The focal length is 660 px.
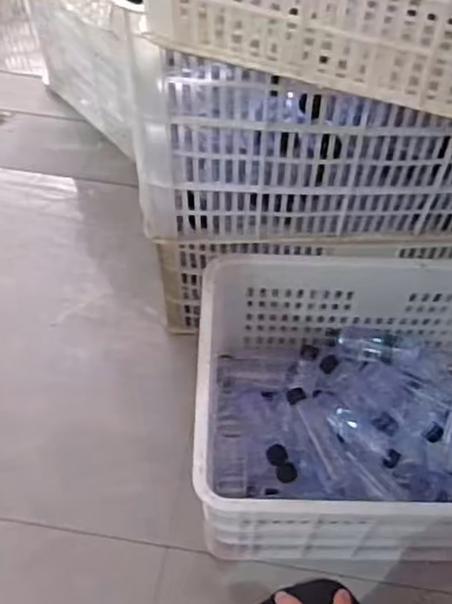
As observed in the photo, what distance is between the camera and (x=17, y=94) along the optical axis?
1756mm

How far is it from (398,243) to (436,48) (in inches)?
19.46

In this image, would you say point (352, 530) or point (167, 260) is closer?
point (352, 530)

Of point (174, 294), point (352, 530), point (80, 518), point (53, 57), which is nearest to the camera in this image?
point (352, 530)

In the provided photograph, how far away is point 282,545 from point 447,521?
266 mm

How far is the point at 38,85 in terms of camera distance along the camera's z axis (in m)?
1.764

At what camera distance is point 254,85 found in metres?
0.824

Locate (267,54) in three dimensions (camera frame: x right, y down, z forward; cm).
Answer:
(4.2, -24.1, 68.1)

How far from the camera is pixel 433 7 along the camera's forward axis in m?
0.589

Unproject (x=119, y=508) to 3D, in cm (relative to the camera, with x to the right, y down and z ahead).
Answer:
(-18.8, 36.3, 114.4)

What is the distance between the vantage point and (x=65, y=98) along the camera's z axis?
5.538 ft

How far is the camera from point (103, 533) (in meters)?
1.119

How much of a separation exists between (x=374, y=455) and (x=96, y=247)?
81.3cm

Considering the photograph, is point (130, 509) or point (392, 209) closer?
point (392, 209)

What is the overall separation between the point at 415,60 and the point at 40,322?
0.970 m

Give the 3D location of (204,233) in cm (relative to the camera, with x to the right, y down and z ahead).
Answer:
(-3.2, -10.3, 103.1)

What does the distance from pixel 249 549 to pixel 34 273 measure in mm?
767

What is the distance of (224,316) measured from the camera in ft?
3.858

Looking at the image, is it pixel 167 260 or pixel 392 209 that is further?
pixel 167 260

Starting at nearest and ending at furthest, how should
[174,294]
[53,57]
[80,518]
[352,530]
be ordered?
1. [352,530]
2. [80,518]
3. [174,294]
4. [53,57]

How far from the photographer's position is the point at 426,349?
1.250 meters

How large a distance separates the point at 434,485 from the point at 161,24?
83.5 cm

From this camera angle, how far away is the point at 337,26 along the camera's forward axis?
639mm
